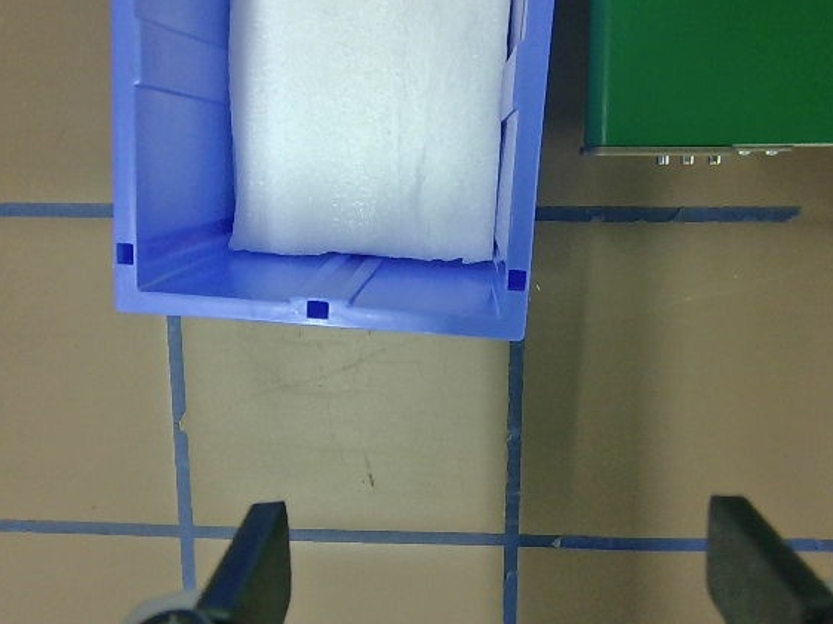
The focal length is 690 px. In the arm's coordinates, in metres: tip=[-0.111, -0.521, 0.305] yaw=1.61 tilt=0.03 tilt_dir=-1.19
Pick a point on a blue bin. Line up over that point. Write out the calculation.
Blue bin: pixel (177, 267)
Going straight down, the gripper lands at: (479, 345)
Offset right in the picture: about -0.162 m
Offset up in the picture: about 0.035 m
Picture right, in the arm's axes = (cos(yaw), sin(yaw)) = (cos(1.61), sin(1.61)) = (-0.039, 0.999)
Picture up, in the arm's axes = (-sin(yaw), cos(yaw)) = (-0.999, -0.039)
Move = offset right * picture right + offset up * picture up = -0.162 * (-0.039, 0.999) + 0.035 * (-0.999, -0.039) = (-0.029, -0.163) m
Target = tip + move = (-0.111, -0.521) + (-0.029, -0.163) = (-0.140, -0.684) m
Length of the move = sqrt((-0.029)^2 + (-0.163)^2) = 0.166 m
Lined up before moving (within 0.02 m)? 0.166 >= 0.02, so no
